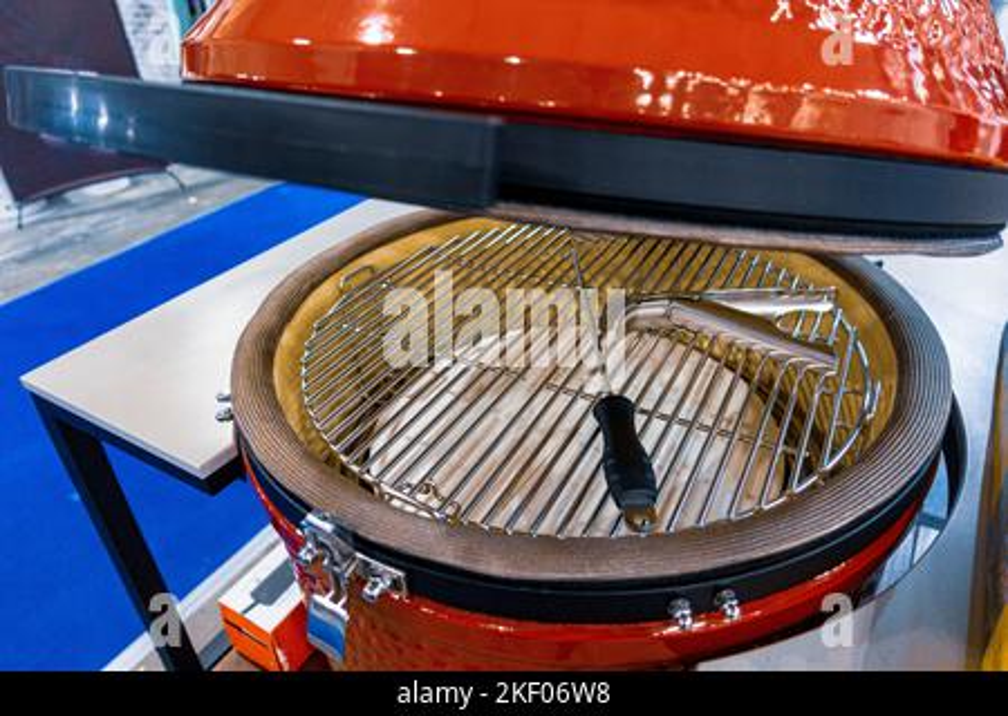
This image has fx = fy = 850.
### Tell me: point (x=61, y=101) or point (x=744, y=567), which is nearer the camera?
Point (x=61, y=101).

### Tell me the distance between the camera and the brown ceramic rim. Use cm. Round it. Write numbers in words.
Sixty-one centimetres.

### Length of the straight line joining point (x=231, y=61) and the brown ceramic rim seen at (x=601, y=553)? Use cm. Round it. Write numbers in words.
Forty-two centimetres.

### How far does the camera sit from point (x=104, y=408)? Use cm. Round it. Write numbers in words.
Ninety-one centimetres.

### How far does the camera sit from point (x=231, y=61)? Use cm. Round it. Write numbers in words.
Fifty-seven centimetres.

